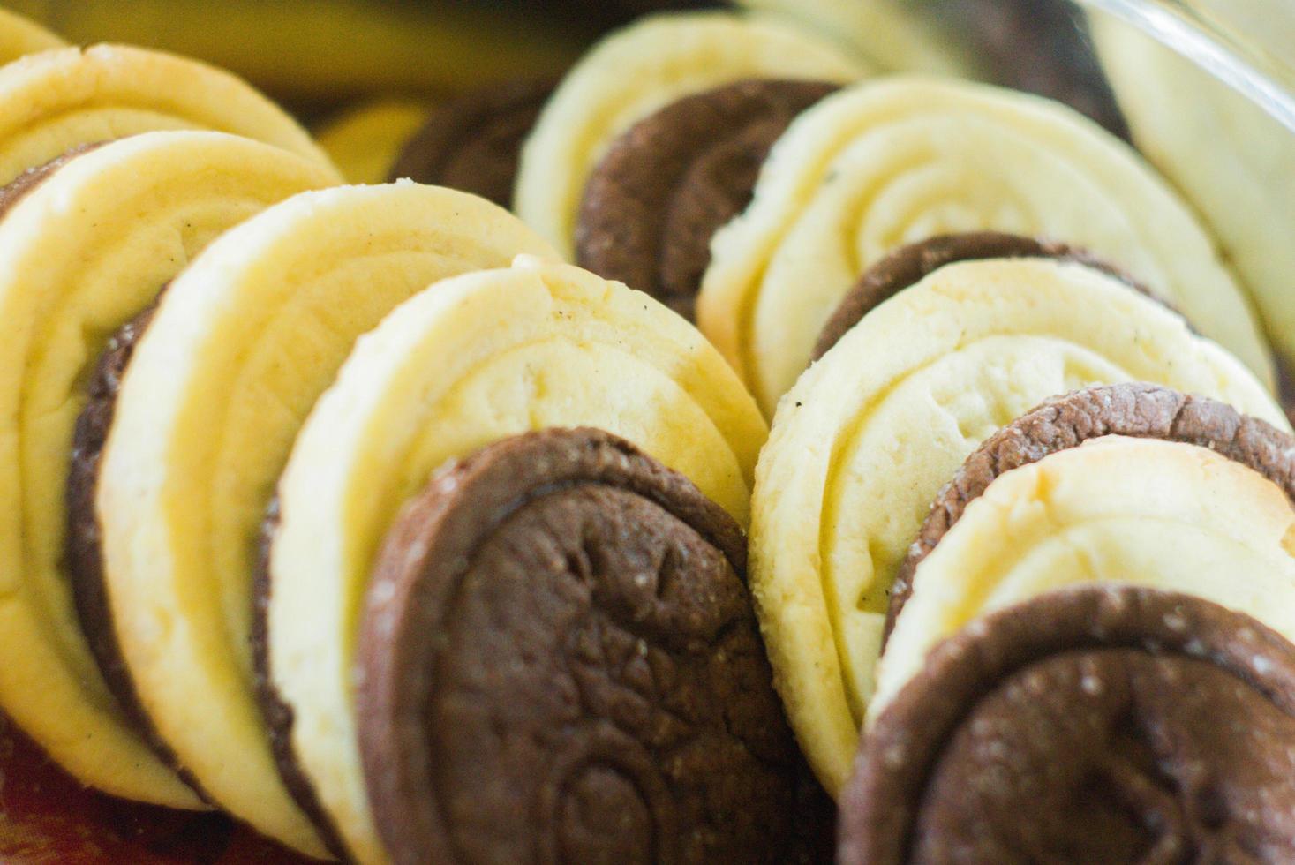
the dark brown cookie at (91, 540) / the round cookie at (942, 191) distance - 4 inches
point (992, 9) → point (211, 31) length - 4 inches
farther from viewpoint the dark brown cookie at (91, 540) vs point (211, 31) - Point (211, 31)
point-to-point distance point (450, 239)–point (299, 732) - 2 inches
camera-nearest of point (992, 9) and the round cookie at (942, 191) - The round cookie at (942, 191)
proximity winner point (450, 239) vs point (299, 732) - Point (299, 732)
